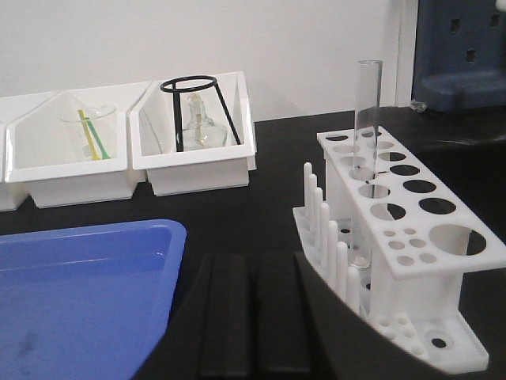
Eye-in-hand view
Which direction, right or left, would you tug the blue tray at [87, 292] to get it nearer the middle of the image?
Right
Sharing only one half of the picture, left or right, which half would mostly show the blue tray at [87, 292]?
Left
